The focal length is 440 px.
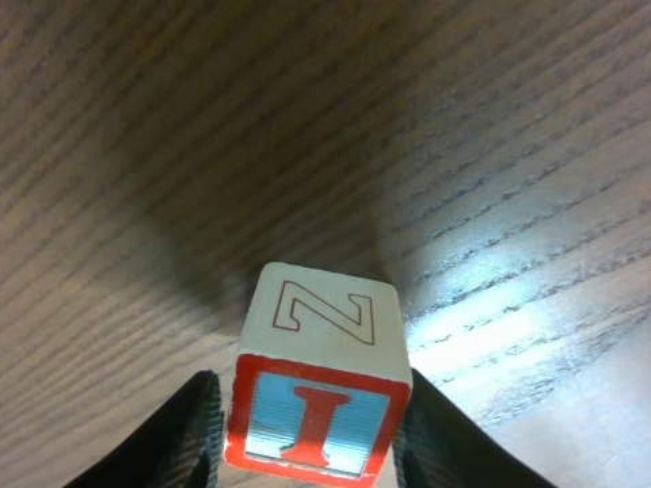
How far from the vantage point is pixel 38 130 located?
0.09 meters

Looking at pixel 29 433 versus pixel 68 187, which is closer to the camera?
pixel 68 187

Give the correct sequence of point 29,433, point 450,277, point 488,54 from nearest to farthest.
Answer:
point 488,54 → point 450,277 → point 29,433

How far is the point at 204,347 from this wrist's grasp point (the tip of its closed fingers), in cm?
3.2

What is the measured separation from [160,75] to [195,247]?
0.04 metres

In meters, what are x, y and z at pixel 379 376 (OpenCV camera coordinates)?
(0.008, 0.021, 0.071)

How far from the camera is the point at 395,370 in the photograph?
7.3cm

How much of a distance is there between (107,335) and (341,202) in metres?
0.07

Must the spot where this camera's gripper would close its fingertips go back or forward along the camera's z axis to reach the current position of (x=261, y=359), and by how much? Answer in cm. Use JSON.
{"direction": "back", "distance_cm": 2.4}

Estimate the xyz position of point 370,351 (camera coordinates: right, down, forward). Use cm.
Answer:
(0.8, 1.8, 7.6)

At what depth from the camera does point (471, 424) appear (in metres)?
0.07

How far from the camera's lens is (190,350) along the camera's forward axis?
0.370 feet

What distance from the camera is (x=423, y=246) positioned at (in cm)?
9.6

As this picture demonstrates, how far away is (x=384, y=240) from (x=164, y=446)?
58 millimetres

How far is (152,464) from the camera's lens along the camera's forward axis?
0.193 feet

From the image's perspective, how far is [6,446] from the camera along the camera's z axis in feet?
0.44

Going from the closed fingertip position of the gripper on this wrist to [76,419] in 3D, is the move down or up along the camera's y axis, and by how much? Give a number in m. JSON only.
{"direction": "down", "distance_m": 0.018}

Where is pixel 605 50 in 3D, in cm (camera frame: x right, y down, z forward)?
(4.8, -3.3, 7.8)

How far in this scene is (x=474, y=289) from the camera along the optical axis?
100 millimetres

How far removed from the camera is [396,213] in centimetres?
9.3

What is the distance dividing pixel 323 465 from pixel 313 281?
0.117 feet

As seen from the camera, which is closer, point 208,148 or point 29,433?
point 208,148

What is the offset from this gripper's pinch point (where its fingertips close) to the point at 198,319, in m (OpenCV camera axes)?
(-0.026, -0.016, 0.013)

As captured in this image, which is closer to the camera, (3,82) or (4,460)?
(3,82)

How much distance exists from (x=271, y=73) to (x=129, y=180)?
0.126 ft

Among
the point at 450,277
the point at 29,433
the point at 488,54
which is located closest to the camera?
the point at 488,54

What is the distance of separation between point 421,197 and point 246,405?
0.05 metres
